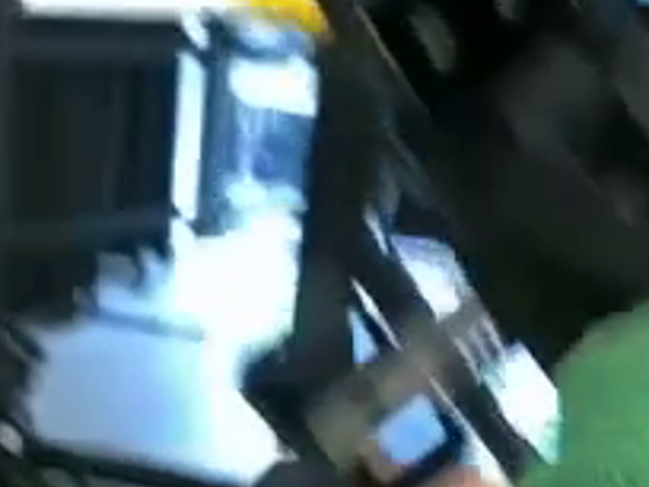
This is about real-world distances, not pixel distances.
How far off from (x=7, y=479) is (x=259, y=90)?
279.0 cm

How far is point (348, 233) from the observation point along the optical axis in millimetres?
611

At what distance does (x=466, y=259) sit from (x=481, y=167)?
0.063ft

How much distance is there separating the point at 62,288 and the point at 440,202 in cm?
289.3

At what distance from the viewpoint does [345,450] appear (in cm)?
22.9

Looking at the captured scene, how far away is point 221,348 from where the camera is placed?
2950mm

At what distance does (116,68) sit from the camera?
297.7cm

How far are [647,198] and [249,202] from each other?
3383 mm

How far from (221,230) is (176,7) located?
32.38 inches

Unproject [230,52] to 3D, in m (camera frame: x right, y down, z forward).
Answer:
(-0.291, -0.588, 3.262)

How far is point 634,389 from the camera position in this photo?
3.36 inches

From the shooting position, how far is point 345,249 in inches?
24.16

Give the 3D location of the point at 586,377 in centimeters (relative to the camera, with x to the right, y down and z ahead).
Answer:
(2.3, 1.2, 9.0)

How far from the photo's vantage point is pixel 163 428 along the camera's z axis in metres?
2.454

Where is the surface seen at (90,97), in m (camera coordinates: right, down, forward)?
(-0.654, -0.405, 2.931)

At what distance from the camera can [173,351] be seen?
289.6cm

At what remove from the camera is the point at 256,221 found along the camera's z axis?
359.2cm
